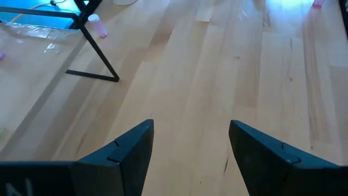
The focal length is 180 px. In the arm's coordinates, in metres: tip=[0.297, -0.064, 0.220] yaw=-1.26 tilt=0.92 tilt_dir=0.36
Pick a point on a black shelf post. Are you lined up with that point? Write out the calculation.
Black shelf post: pixel (95, 49)
Spot straight below the gripper: (191, 182)
Gap right in the picture ~ -0.169 m
Gap up in the picture ~ 0.215 m
Picture right, in the arm's axes = (cos(yaw), sin(yaw)) = (cos(-1.26), sin(-1.26)) = (0.306, -0.952)
Picture up, in the arm's axes = (-sin(yaw), cos(yaw)) = (0.952, 0.306)
Move = gap right * picture right + gap up * picture up = -0.169 * (0.306, -0.952) + 0.215 * (0.952, 0.306) = (0.153, 0.227) m
Goal = tip + move = (0.297, -0.064) + (0.153, 0.227) = (0.450, 0.163) m
Distance to move = sqrt(0.153**2 + 0.227**2) = 0.274 m
Lined up (within 0.02 m)? 0.274 >= 0.02, so no
